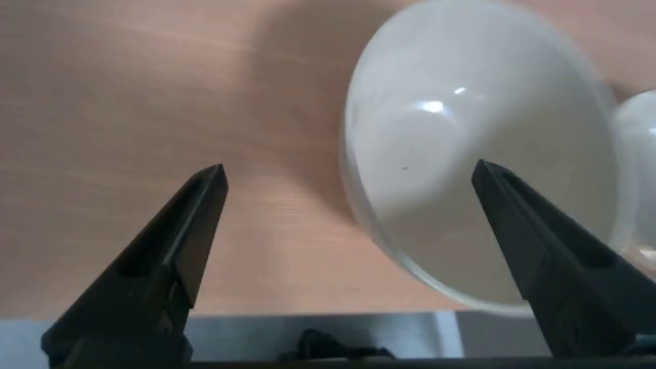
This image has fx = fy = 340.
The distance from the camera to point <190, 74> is 16.1 centimeters.
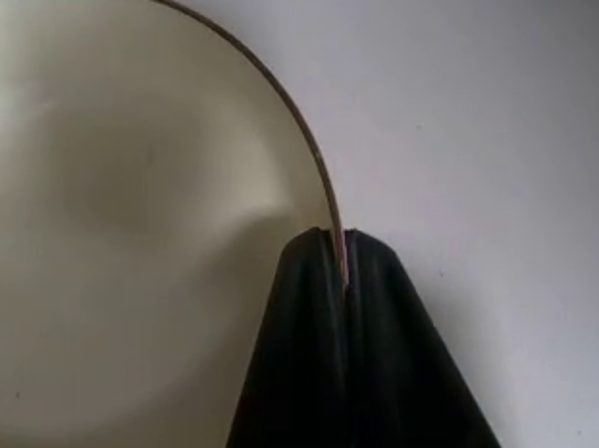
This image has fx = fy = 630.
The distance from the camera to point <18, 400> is 16.3 centimeters.
